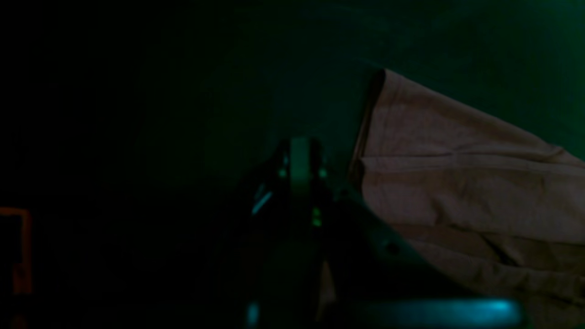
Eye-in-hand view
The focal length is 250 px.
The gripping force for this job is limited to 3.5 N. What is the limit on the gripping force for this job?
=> The gripping force is limited to 3.5 N.
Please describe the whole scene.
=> The photo is very dark, with a plain, dark greenish background across much of the view. A brownish, folded piece of cloth lies at the right and extends towards the bottom. A dark shape with faint teal highlights is near the lower centre, and a dim reddish-orange outline appears at the left edge.
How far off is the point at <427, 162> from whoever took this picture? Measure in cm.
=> Close to 23.0 cm.
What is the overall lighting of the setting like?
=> The setting is very dimly lit, with much of the view lost in shadow.
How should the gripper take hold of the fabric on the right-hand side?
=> It should pinch a raised fold or a free edge gently and lift slowly, so that the material does not snag or slip.
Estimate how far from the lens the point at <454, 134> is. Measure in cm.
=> 24.1 cm or so.
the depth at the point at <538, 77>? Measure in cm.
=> The depth is 28.2 cm.
